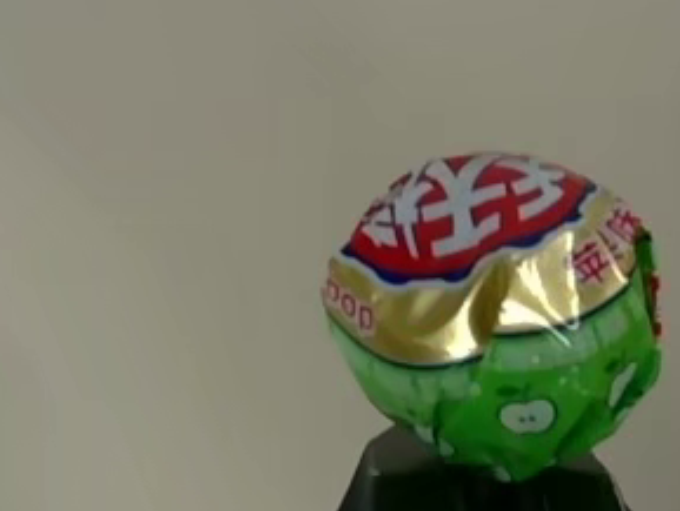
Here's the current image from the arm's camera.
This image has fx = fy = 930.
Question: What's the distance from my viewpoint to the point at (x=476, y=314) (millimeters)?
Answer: 72

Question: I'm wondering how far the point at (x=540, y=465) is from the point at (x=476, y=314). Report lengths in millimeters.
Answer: 14

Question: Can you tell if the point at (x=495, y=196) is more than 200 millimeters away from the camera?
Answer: No.

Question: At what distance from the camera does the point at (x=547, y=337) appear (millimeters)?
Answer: 70

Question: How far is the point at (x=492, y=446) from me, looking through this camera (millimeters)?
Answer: 74

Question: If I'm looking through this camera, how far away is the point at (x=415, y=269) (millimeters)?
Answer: 76

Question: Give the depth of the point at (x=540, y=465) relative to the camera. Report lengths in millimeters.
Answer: 74

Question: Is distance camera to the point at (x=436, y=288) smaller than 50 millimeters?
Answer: No.

